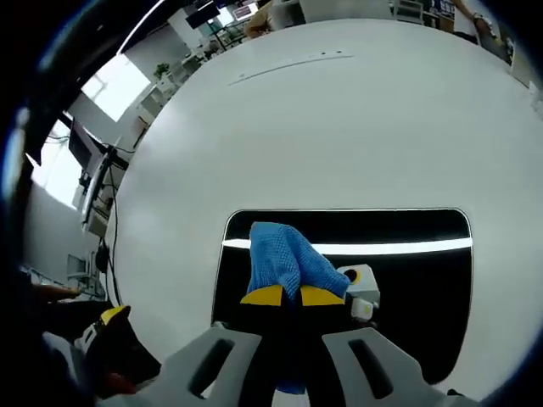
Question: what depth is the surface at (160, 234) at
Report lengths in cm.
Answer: 21.8 cm

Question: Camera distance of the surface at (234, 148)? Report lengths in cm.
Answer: 22.2 cm

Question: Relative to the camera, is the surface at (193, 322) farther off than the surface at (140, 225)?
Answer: no

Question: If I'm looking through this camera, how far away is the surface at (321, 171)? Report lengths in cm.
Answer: 16.4 cm

